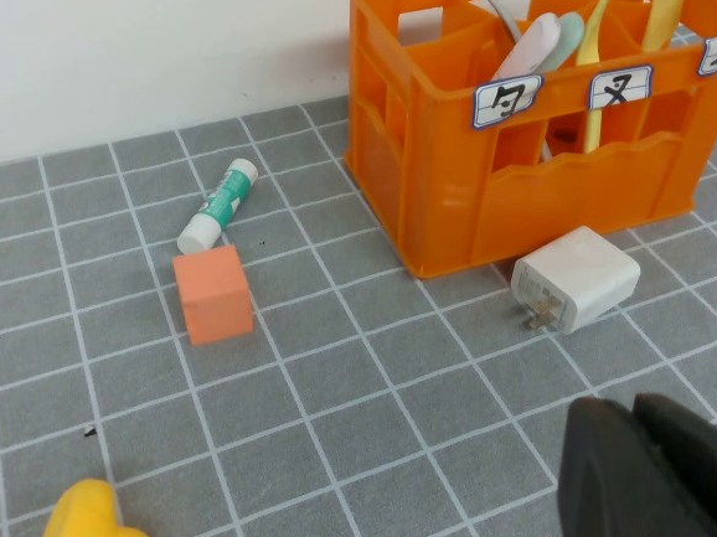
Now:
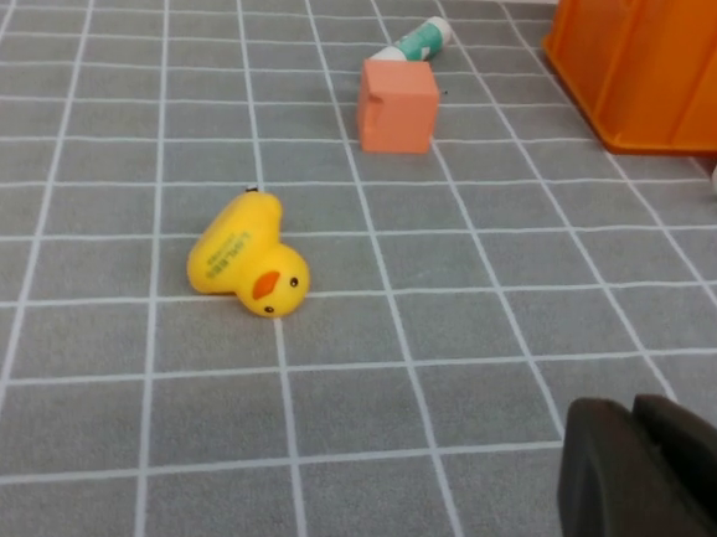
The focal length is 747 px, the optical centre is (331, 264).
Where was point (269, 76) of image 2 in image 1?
[88, 268]
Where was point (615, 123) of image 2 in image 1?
[417, 255]
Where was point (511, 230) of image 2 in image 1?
[340, 405]
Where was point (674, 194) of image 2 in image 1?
[479, 314]
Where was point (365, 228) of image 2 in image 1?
[205, 447]
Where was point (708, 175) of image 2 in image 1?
[507, 282]
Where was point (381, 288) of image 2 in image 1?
[229, 520]
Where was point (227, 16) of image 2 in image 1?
[34, 198]
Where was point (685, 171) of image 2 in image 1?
[486, 282]
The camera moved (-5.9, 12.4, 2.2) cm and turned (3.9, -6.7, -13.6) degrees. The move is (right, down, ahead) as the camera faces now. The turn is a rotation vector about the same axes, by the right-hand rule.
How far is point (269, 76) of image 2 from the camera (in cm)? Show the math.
Match in image 1: (88, 268)
Lens distortion: small
With the camera's turn undone = (88, 268) rotated by (-3.9, 6.7, 13.6) degrees = (180, 272)
Shift in y = 272 - 76 = 196 px
Pixels from centre = 272 - 264 = 8 px
Depth = (focal length * move down - pixels from centre * move ahead) / shift = (747 * 12.4 - 8 * 2.2) / 196 = (9262.8 - 17.6) / 196 = 9245.2 / 196 = 47.2 cm
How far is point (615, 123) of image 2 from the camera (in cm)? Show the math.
Match in image 1: (417, 255)
Lens distortion: small
With the camera's turn undone = (417, 255) rotated by (-3.9, 6.7, 13.6) degrees = (500, 337)
Shift in y = 337 - 123 = 214 px
Pixels from centre = 337 - 264 = 73 px
Depth = (focal length * move down - pixels from centre * move ahead) / shift = (747 * 12.4 - 73 * 2.2) / 214 = (9262.8 - 160.6) / 214 = 9102.2 / 214 = 42.5 cm
